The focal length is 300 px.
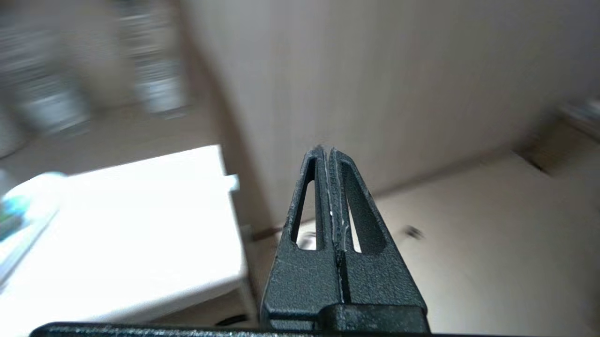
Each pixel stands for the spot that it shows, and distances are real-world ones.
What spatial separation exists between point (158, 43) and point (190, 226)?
300 millimetres

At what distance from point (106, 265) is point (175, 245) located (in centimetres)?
8.7

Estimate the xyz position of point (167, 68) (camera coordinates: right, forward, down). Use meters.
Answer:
(-0.231, 0.516, -0.173)

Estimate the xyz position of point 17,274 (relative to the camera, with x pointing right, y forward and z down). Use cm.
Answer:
(-35.5, 37.3, 13.2)

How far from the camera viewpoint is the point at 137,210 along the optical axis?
0.437m

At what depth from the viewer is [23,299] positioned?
36.2 cm

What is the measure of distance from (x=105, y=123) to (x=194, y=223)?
275 mm

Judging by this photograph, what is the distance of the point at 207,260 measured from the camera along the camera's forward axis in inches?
15.39

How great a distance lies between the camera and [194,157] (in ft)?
1.668

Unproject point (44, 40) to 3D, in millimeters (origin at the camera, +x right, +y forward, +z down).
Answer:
(-377, 438, -188)

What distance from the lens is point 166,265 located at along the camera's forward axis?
0.384 m

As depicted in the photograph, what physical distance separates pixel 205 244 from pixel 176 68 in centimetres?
31.1

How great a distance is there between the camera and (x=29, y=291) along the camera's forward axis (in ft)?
1.203

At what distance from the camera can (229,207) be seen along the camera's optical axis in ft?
1.468

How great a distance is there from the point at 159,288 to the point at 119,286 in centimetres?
5.2

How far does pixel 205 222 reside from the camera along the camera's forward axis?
43.3 cm

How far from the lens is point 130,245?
0.399 metres

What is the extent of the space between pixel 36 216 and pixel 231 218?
10.61 inches
